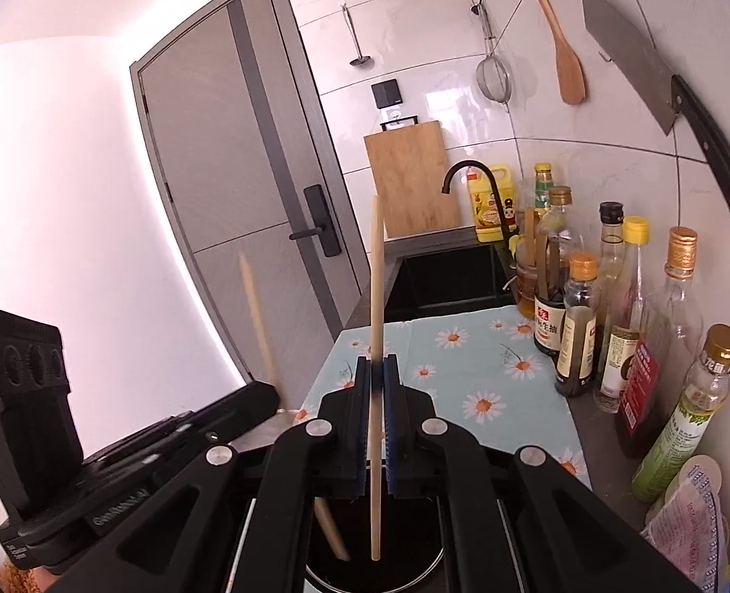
point (154, 110) depth estimate	1.07 m.
distance camera to the black sink located at (445, 281)	1.04 m.
point (636, 239) z distance from camera	0.22 m.
